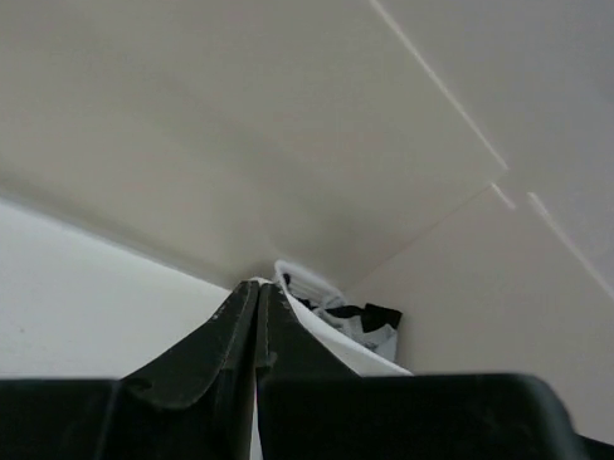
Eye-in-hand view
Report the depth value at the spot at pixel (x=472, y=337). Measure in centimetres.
Somewhere near 93.0 cm.
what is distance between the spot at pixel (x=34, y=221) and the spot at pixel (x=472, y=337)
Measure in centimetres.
Approximately 77.5 cm.
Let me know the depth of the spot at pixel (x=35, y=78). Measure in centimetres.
57.7 cm from the camera.
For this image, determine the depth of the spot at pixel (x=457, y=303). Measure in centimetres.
It's about 97.2 cm away.
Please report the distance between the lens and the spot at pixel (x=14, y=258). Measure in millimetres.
It's roughly 622 mm from the lens.
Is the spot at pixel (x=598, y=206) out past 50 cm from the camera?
yes
